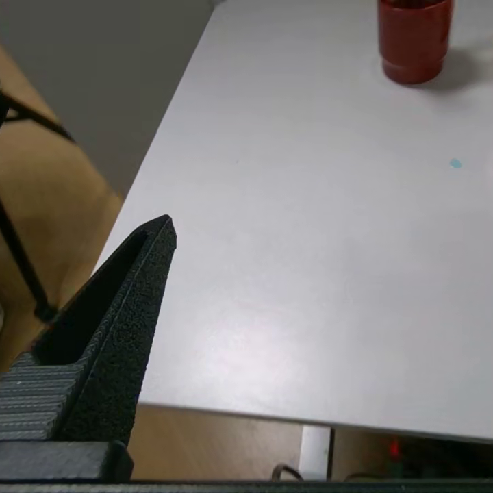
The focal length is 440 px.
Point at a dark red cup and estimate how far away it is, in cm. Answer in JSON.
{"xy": [414, 60], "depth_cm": 46.8}
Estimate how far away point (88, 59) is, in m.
0.806
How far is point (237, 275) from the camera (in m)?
0.386
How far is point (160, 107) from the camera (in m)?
0.896
